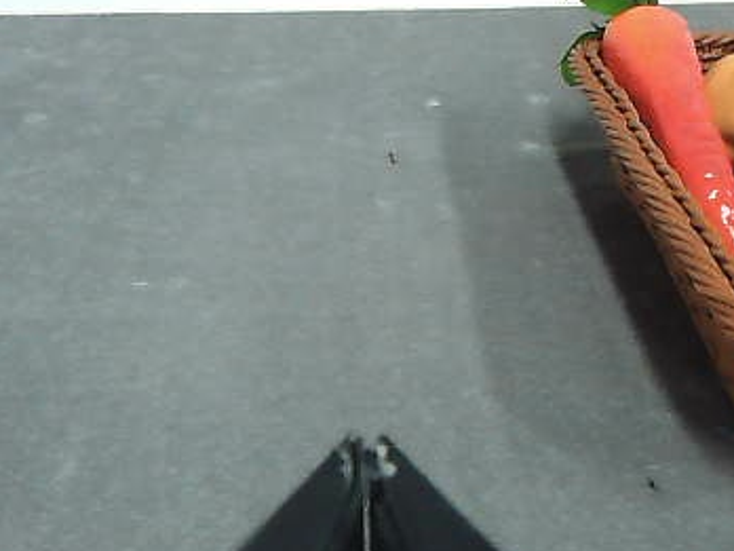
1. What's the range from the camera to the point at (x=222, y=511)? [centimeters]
28.4
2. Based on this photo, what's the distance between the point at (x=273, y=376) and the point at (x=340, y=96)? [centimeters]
27.9
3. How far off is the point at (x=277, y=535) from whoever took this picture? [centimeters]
10.0
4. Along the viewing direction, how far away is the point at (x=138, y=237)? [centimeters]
42.6
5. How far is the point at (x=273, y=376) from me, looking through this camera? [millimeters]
339
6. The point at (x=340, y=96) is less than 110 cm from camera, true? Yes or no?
yes
